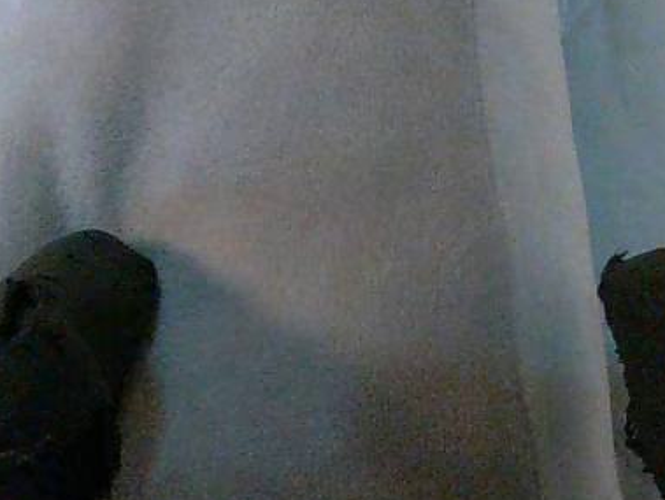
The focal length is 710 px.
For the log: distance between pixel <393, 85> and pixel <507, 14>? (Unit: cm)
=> roughly 2.1 cm
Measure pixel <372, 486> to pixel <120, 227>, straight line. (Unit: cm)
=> roughly 5.4 cm
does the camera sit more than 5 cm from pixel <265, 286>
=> yep
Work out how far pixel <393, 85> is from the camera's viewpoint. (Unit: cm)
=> roughly 10.3 cm
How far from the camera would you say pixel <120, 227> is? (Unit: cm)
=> roughly 11.0 cm
